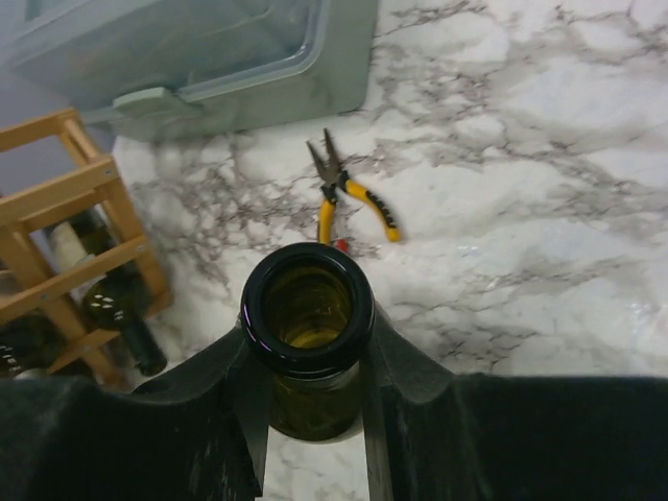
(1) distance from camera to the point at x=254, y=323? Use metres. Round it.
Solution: Roughly 0.11 m
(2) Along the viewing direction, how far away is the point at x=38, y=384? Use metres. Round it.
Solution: Roughly 0.04 m
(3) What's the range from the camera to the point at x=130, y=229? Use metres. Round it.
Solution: Roughly 0.45 m
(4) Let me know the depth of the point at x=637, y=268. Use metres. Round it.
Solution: Roughly 0.29 m
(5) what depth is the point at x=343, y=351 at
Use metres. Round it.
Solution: Roughly 0.11 m
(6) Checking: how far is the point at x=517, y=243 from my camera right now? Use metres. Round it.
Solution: Roughly 0.33 m
